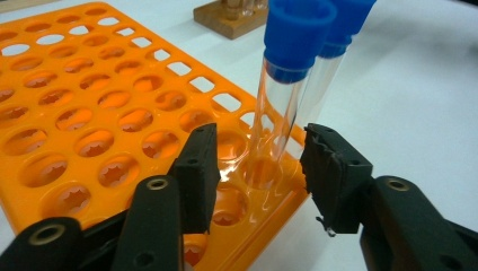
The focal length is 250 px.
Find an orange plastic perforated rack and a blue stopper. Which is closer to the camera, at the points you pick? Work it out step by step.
Orange plastic perforated rack: at (108, 96), depth ≈ 14.3 cm
Blue stopper: at (299, 18), depth ≈ 5.7 cm
Comparison: 5.7 < 14.3
Answer: blue stopper
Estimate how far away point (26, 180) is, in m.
0.105
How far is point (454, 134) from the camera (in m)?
0.210
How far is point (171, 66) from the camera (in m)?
0.170
